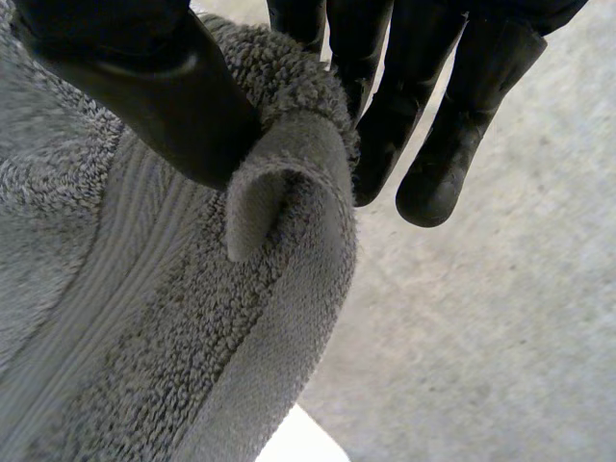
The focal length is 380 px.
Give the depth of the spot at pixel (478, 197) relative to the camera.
The spot at pixel (478, 197) sits about 65.7 centimeters away.
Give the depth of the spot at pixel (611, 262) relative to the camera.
The spot at pixel (611, 262) sits about 62.9 centimeters away.
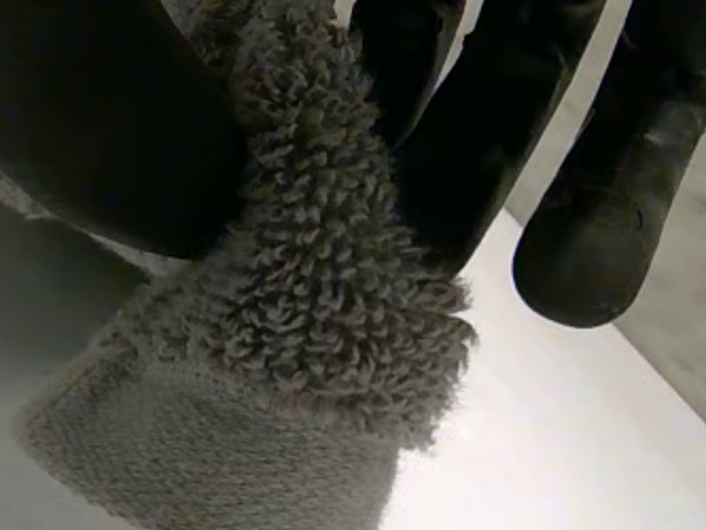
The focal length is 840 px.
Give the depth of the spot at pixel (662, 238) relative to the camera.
The spot at pixel (662, 238) sits about 63.0 centimeters away.
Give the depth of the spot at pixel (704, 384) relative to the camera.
The spot at pixel (704, 384) sits about 64.0 centimeters away.
